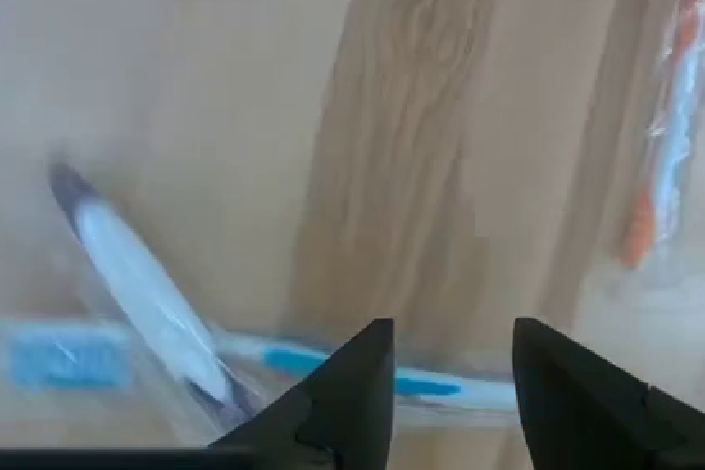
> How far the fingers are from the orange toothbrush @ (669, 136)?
14.4 centimeters
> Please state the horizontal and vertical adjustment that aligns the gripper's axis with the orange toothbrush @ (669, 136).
right: 8.8 centimeters; up: 2.6 centimeters
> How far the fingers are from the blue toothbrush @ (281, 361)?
7.5 centimeters
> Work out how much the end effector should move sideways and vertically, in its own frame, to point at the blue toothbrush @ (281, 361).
left: 5.1 centimeters; down: 3.2 centimeters
